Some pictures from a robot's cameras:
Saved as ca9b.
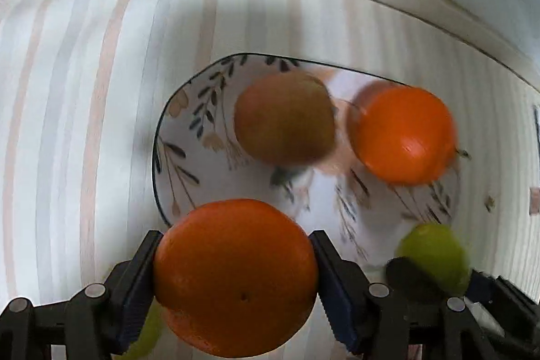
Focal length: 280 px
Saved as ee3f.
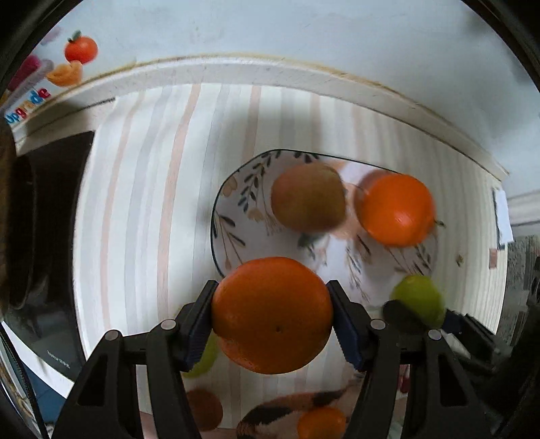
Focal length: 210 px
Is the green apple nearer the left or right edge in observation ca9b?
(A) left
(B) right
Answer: B
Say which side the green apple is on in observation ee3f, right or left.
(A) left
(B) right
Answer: B
